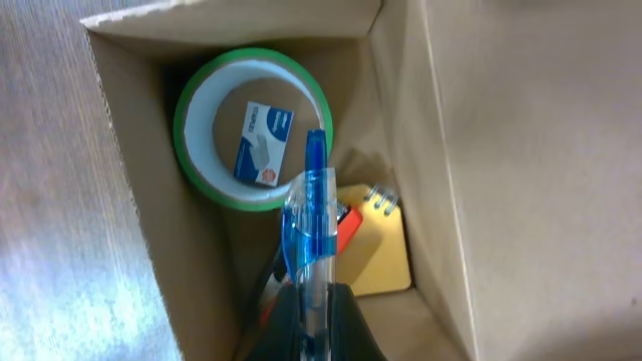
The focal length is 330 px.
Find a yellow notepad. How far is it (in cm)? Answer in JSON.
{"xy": [376, 252], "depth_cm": 22.6}
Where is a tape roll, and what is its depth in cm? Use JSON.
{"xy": [202, 122], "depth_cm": 20.6}
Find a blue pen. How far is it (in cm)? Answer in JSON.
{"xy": [313, 215], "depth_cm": 8.6}
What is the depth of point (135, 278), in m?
0.247
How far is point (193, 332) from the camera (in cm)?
16.0
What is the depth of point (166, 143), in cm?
17.7
